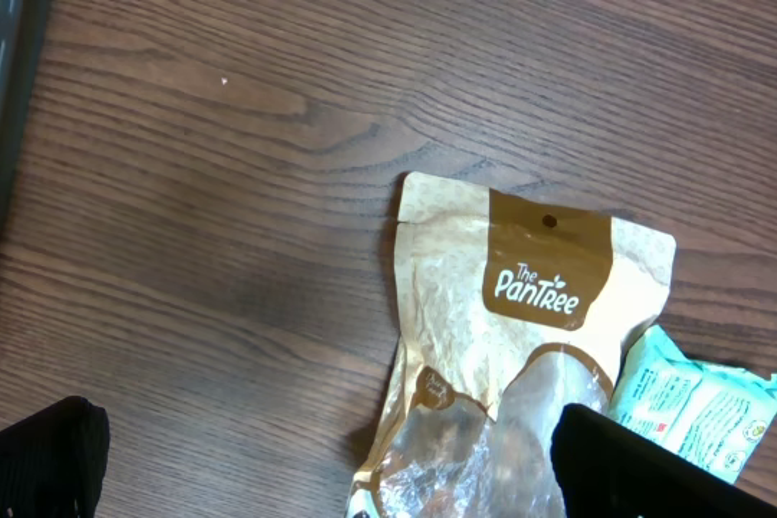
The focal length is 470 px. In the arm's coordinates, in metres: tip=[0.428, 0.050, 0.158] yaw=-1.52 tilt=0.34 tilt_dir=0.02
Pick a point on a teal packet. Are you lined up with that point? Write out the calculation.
Teal packet: pixel (698, 405)
Where the gripper would land: (319, 287)
Error right in the picture: about 0.198 m
Error up in the picture: about -0.055 m
Picture right, in the arm's axes = (cos(yaw), sin(yaw)) = (cos(-1.52), sin(-1.52)) = (0.051, -0.999)
Picture up, in the arm's axes = (-sin(yaw), cos(yaw)) = (0.999, 0.051)
Move = error right * picture right + error up * picture up = 0.198 * (0.051, -0.999) + (-0.055) * (0.999, 0.051) = (-0.045, -0.201) m
Goal = tip + move = (0.428, 0.050) + (-0.045, -0.201) = (0.383, -0.151) m
Distance to move = sqrt((-0.045)^2 + (-0.201)^2) = 0.206 m
Lined up (within 0.02 m)? 0.206 >= 0.02, so no
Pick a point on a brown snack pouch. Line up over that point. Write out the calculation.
Brown snack pouch: pixel (534, 279)
Where the gripper would land: (319, 287)
Error right in the picture: about 0.106 m
Error up in the picture: about 0.011 m
Picture right, in the arm's axes = (cos(yaw), sin(yaw)) = (cos(-1.52), sin(-1.52)) = (0.051, -0.999)
Picture up, in the arm's axes = (-sin(yaw), cos(yaw)) = (0.999, 0.051)
Move = error right * picture right + error up * picture up = 0.106 * (0.051, -0.999) + 0.011 * (0.999, 0.051) = (0.016, -0.105) m
Goal = tip + move = (0.428, 0.050) + (0.016, -0.105) = (0.444, -0.055) m
Distance to move = sqrt(0.016^2 + (-0.105)^2) = 0.106 m
Lined up already (within 0.02 m)? 0.106 >= 0.02, so no
